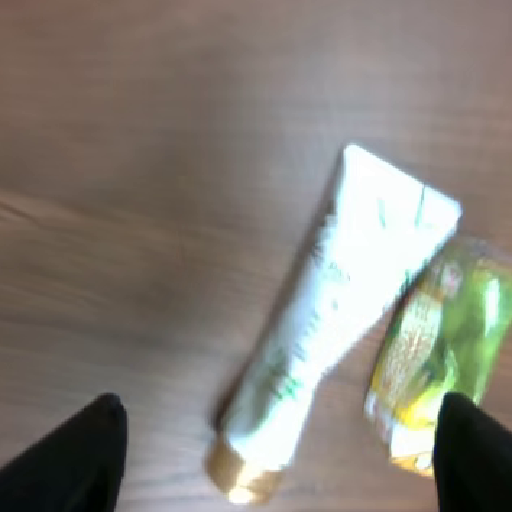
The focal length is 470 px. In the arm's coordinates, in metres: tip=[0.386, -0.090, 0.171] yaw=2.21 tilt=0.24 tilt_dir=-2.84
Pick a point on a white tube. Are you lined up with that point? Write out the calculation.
White tube: at (392, 217)
Going straight down, the gripper lands at: (244, 241)
Gap right in the image ~ 0.078 m
Gap up in the image ~ 0.017 m
Image right, in the arm's axes = (cos(yaw), sin(yaw)) = (cos(2.21), sin(2.21)) = (-0.597, 0.803)
Image up, in the arm's axes = (-sin(yaw), cos(yaw)) = (-0.803, -0.597)
Move = gap right * image right + gap up * image up = 0.078 * (-0.597, 0.803) + 0.017 * (-0.803, -0.597) = (-0.060, 0.052) m
Target = tip + move = (0.386, -0.090) + (-0.060, 0.052) = (0.326, -0.038) m
Distance to move = sqrt((-0.060)**2 + 0.052**2) = 0.079 m
Lined up (within 0.02 m)? 0.079 >= 0.02, so no
